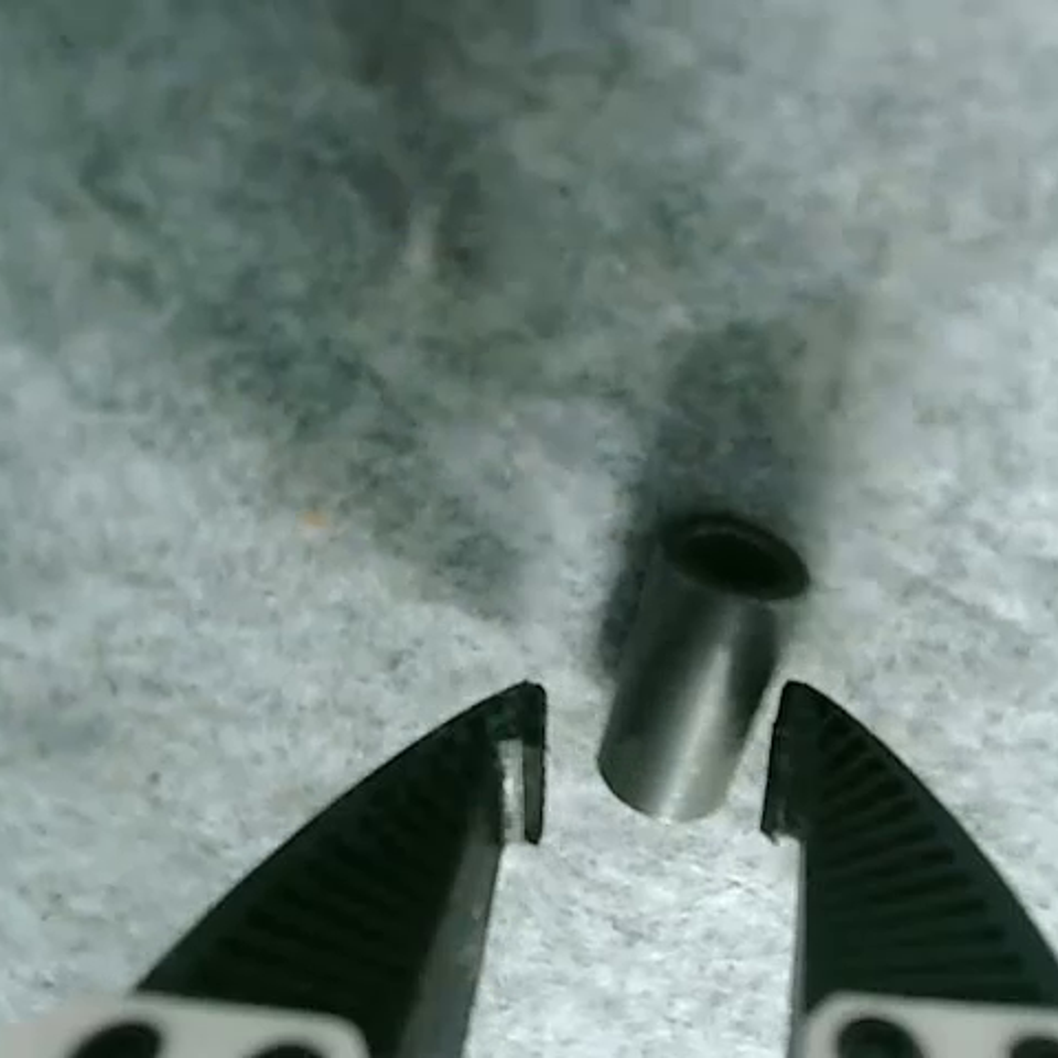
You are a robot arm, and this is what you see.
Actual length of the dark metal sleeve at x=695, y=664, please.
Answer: about 36 mm
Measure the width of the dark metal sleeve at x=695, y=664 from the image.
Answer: about 16 mm
